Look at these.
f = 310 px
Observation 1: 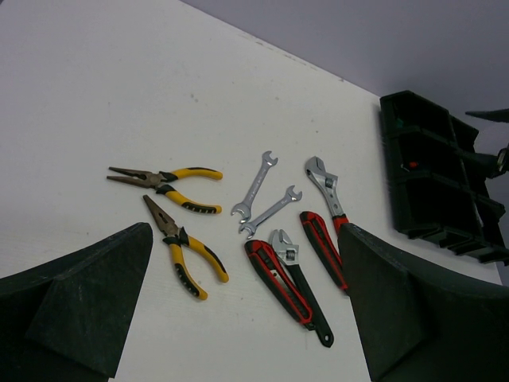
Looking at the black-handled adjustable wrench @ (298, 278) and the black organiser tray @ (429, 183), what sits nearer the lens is the black-handled adjustable wrench.
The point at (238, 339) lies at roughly 16.2 inches from the camera.
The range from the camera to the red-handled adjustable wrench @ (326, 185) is 23.1 inches.
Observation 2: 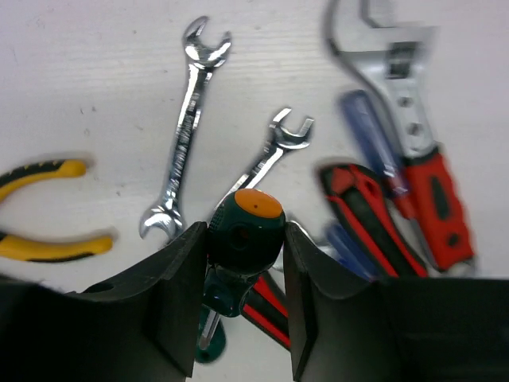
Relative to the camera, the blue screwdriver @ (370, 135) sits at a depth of 8.3 inches.
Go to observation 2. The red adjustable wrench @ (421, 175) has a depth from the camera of 8.7 inches.
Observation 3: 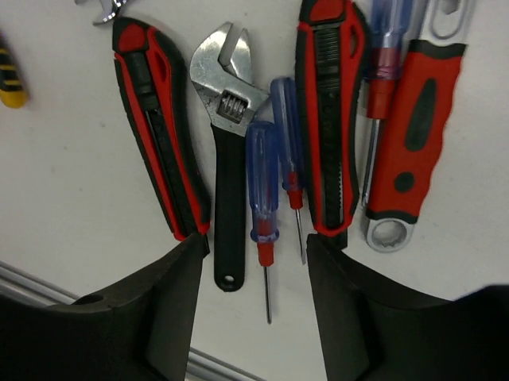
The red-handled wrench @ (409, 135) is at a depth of 7.1 inches.
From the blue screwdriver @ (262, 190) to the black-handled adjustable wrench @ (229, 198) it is 1.0 inches.
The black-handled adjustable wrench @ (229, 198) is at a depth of 8.4 inches.
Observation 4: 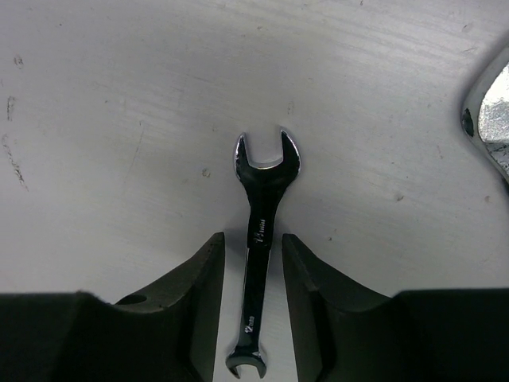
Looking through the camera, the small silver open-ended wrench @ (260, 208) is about 5.5 inches away.
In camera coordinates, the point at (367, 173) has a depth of 5.2 inches.
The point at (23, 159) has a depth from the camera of 5.8 inches.
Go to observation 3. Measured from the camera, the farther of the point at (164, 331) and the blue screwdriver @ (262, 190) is the blue screwdriver @ (262, 190).
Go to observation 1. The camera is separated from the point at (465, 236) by 24.0 inches.
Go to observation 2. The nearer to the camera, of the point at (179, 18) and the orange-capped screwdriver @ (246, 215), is the orange-capped screwdriver @ (246, 215).
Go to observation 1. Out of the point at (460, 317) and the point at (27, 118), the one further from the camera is the point at (27, 118).
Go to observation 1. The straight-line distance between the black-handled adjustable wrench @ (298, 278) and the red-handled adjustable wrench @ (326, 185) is 7.7 inches.
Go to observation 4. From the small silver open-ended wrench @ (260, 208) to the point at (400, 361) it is 4.1 inches.
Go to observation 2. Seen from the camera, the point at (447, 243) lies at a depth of 9.5 inches.
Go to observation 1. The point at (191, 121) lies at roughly 20.3 inches from the camera.
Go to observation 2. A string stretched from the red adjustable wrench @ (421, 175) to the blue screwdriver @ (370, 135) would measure 2.0 inches.
